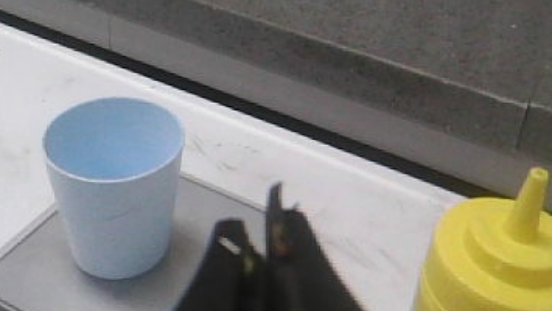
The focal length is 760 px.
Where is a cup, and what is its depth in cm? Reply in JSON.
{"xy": [114, 150], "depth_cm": 43.7}
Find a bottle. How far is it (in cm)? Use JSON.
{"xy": [507, 286], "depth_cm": 27.6}
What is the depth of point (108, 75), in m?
0.686
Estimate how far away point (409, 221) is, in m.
0.544
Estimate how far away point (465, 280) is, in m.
0.278
